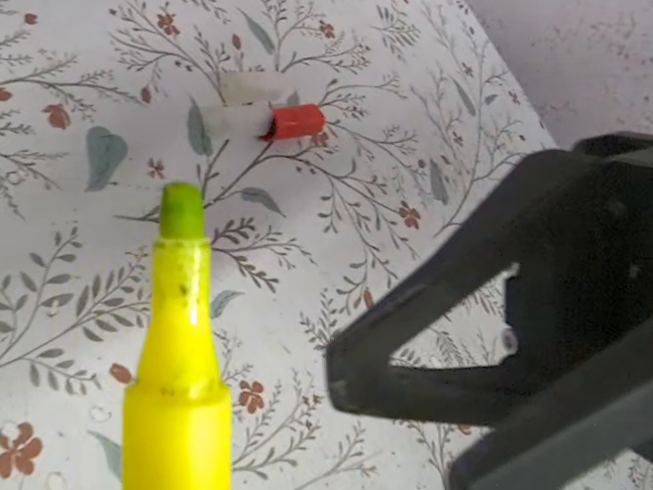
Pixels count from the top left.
What's the spatial distance between the spot at 598,30 and the spot at 626,3? Use mm. Format: JSON
Answer:
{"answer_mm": 27}
Is it the spot at 411,478 or the spot at 626,3 that's farther from the camera? Format: JSON
Answer:
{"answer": "spot at 626,3"}
Can you measure the spot at 411,478 to the spot at 259,391? Use mm. Format: JSON
Answer:
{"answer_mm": 94}
Between the spot at 337,92 and the spot at 637,218, how far is it? Use mm. Format: JSON
Answer:
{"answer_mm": 275}
Depth reading at the spot at 337,92? Use mm. Format: JSON
Answer:
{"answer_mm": 424}
